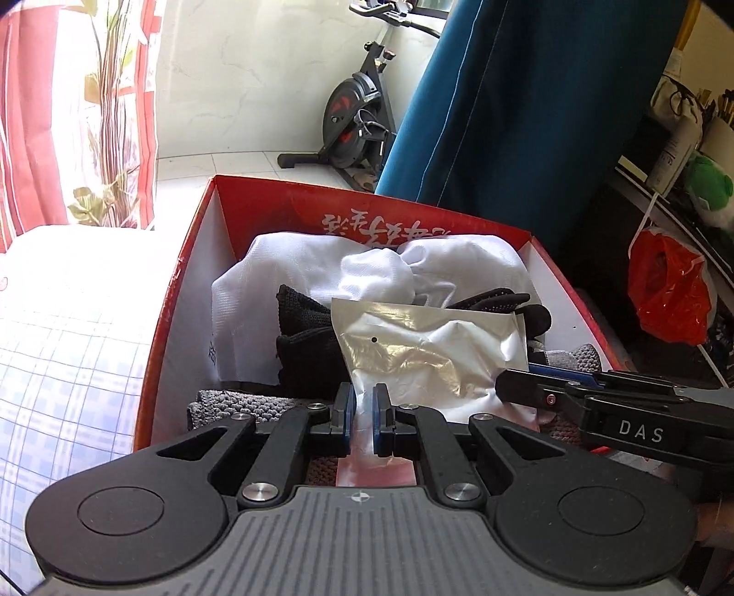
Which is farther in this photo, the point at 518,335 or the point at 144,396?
the point at 518,335

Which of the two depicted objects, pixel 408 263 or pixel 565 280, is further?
pixel 565 280

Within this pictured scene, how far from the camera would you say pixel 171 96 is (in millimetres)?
1300

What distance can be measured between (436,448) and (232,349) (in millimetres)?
135

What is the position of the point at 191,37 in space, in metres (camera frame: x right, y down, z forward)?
(-0.818, -1.315, 1.106)

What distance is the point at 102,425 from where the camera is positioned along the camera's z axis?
197 mm

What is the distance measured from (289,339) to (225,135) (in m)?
1.878

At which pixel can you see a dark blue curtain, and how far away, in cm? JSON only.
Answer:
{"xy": [528, 115], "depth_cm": 32.9}

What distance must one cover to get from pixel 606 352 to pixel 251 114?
1.923 meters

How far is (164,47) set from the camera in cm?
108.2

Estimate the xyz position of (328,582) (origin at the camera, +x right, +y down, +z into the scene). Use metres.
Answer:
(-0.005, 0.040, 0.038)

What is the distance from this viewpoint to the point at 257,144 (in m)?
1.733

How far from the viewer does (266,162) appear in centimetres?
168.7

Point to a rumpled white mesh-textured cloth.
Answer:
(321, 271)

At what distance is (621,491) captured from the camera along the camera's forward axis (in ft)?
0.157

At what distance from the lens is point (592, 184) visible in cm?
37.4

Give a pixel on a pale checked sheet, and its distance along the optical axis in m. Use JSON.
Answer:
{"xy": [69, 367], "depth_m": 0.214}

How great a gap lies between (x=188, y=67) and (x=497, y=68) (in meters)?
1.662

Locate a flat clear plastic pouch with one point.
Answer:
(431,353)

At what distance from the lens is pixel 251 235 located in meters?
0.269

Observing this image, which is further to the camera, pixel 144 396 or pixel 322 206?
pixel 322 206

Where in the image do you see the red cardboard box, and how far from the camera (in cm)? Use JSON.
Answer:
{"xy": [184, 294], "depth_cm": 16.1}
